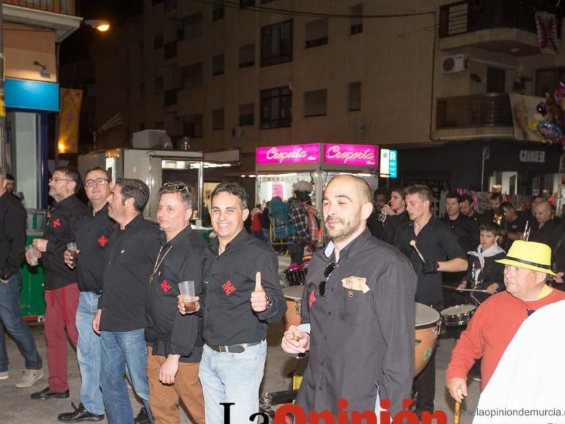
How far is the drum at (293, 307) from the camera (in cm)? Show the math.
Edges: (293, 286), (294, 325)
True span ≈ 33.7 cm
Span in pixels = √((294 − 293)² + (325 − 286)²) = 39 px
Focal length ≈ 590 px
Depth = focal length × true span ÷ span in pixels = 590 × 33.7 ÷ 39 = 509.8 cm
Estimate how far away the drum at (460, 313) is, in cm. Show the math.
Edges: (440, 312), (476, 309)
True span ≈ 32.0 cm
Span in pixels = √((476 − 440)² + (312 − 309)²) = 36 px
Depth = focal length × true span ÷ span in pixels = 590 × 32.0 ÷ 36 = 524.4 cm
